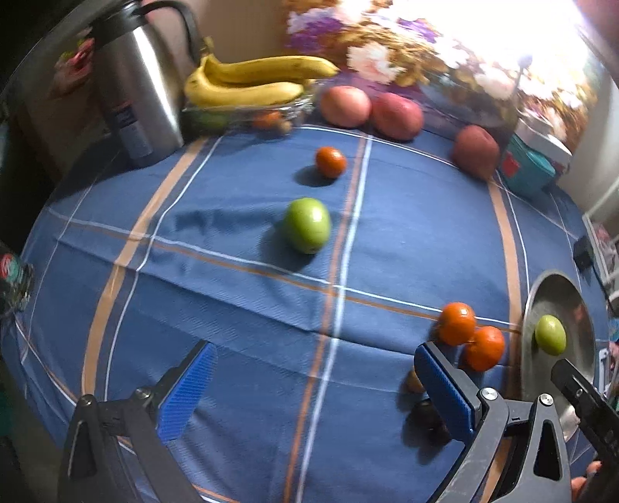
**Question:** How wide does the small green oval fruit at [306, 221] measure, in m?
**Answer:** 0.039

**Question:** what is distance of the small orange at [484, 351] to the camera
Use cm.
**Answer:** 14.9

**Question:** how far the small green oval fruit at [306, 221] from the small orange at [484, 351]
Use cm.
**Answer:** 18.4

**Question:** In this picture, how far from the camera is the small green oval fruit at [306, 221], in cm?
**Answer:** 18.7

